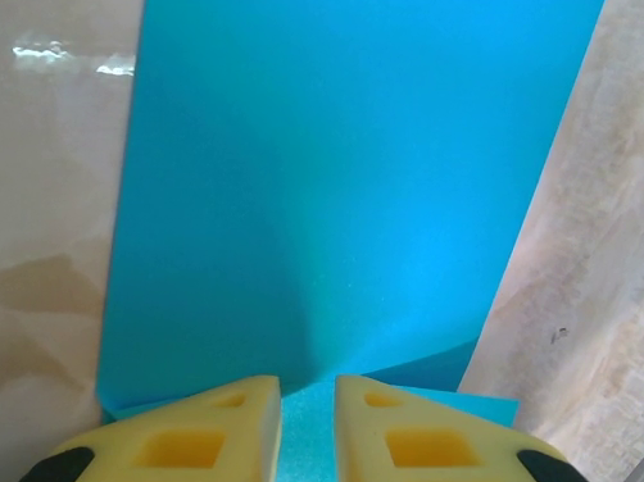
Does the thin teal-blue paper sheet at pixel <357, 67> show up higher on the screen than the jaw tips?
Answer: yes
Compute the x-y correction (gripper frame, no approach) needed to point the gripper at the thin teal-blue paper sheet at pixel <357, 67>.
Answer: right by 0.8cm / up by 5.7cm
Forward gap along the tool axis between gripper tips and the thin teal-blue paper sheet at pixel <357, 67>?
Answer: 1.4cm
